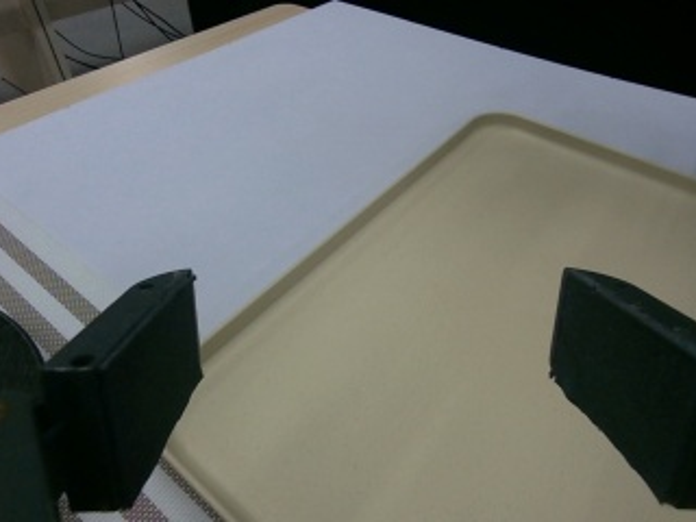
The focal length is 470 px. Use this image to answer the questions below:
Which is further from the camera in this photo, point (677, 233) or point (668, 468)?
point (677, 233)

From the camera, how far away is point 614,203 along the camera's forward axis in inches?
14.19

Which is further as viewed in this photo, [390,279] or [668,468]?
[390,279]

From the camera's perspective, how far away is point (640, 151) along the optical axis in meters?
0.41

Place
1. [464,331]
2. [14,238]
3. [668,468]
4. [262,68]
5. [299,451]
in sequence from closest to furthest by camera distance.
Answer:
[668,468] < [299,451] < [464,331] < [14,238] < [262,68]

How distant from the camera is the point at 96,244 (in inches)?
12.21

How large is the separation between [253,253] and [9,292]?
0.484 ft

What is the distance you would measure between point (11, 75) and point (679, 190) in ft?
4.51

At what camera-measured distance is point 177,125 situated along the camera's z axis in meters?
0.42

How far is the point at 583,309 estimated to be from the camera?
8.8cm

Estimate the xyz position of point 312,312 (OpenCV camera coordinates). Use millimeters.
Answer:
(-21, 30, 273)

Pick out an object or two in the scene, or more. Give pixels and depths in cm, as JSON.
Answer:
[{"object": "tray", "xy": [444, 359], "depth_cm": 25.5}]

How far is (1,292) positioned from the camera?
0.28 meters

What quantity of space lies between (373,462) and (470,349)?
0.278ft

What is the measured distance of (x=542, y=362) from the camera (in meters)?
0.26

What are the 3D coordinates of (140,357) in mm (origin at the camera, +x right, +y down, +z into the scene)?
(-32, 15, 71)

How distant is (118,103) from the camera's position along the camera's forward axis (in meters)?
0.44

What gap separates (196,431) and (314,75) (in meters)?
0.40
